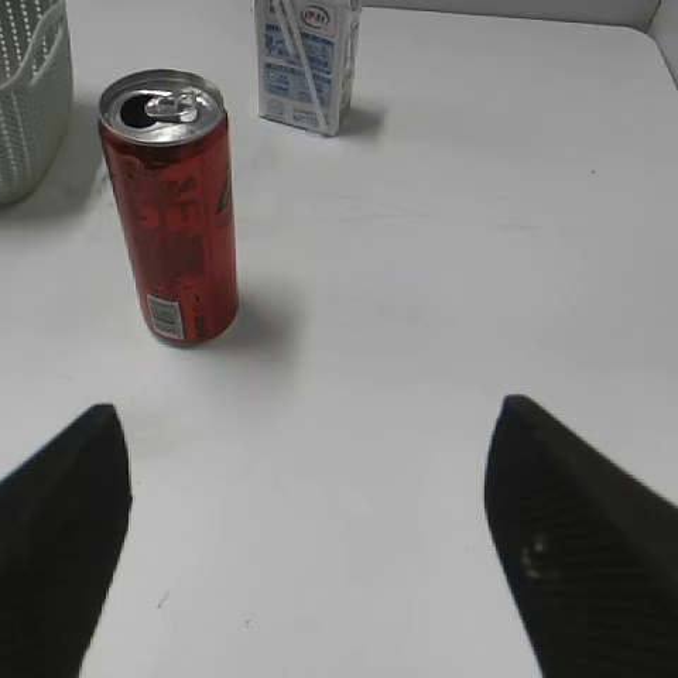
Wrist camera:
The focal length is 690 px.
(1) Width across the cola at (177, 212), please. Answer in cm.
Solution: 5.3 cm
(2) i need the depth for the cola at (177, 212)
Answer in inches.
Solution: 12.1 in
